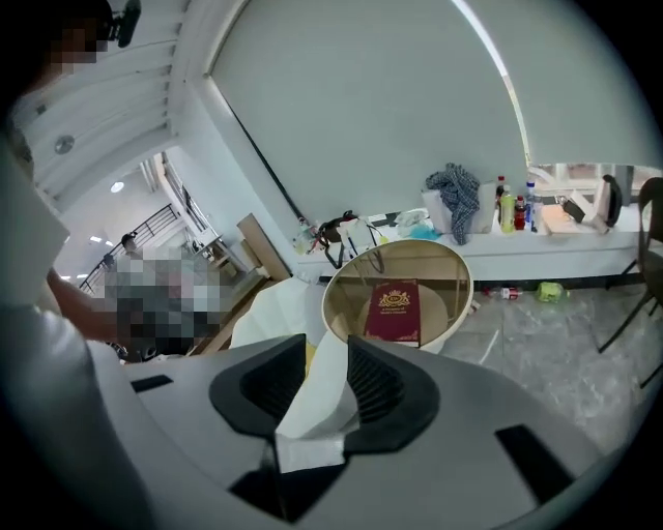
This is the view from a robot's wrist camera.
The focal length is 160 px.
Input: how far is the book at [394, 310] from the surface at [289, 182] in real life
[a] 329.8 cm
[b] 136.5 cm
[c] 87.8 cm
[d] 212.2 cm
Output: b
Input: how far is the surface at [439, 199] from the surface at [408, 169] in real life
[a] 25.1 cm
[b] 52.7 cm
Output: a
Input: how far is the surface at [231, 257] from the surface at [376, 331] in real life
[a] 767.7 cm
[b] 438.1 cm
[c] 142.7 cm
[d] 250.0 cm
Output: d
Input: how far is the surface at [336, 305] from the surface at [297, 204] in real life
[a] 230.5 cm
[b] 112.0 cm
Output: b
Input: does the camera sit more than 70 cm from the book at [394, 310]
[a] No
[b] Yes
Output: a
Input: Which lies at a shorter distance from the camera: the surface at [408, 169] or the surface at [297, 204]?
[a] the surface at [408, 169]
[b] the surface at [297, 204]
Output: a
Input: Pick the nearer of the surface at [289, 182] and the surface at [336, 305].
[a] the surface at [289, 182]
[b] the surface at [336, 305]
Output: b
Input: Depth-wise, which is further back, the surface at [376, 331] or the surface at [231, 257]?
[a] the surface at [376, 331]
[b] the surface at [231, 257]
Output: b
